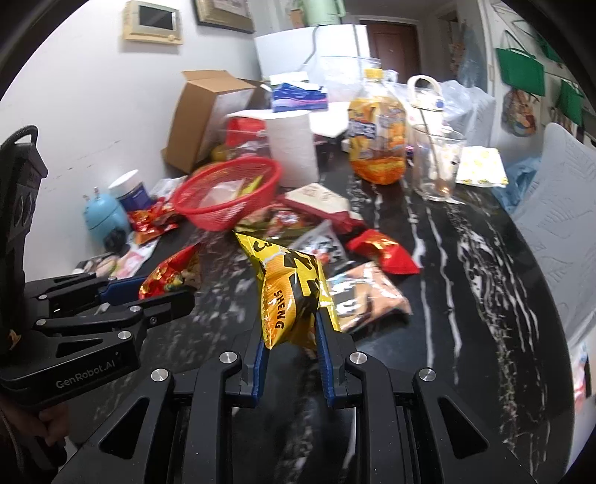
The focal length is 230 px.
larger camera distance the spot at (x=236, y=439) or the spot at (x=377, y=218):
the spot at (x=377, y=218)
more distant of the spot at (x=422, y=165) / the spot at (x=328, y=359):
the spot at (x=422, y=165)
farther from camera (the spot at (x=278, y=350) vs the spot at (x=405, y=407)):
the spot at (x=278, y=350)
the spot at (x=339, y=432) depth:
13cm
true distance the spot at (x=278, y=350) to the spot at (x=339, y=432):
9cm
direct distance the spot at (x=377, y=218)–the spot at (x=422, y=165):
12cm
